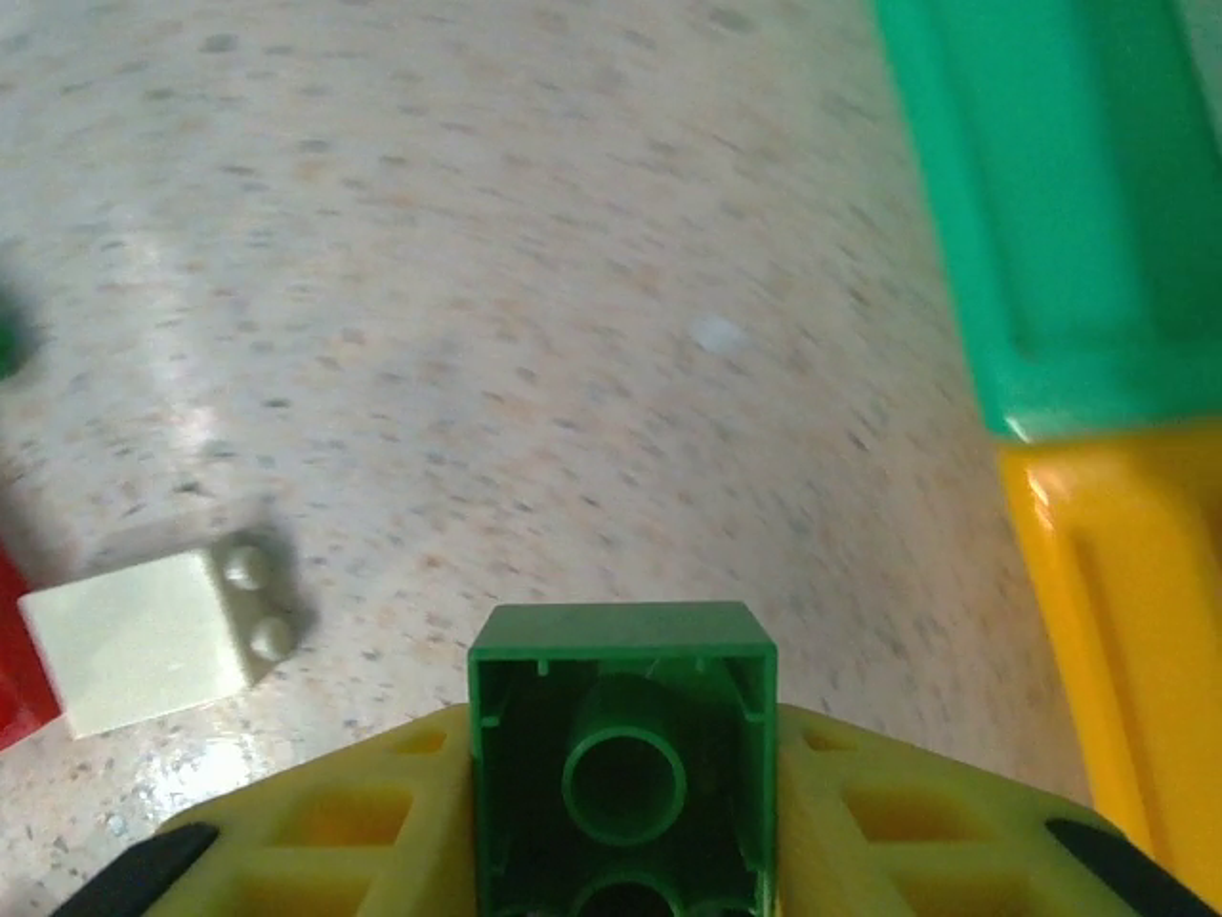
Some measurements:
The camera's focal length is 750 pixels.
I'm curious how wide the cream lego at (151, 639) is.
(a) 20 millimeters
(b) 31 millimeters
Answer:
b
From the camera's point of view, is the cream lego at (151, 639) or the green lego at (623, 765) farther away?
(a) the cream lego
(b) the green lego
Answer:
a
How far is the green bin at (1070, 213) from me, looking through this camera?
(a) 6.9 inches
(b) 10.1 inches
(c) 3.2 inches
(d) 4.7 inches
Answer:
d
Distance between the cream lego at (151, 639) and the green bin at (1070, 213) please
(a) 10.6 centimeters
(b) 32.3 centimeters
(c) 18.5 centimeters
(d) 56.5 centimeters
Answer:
c
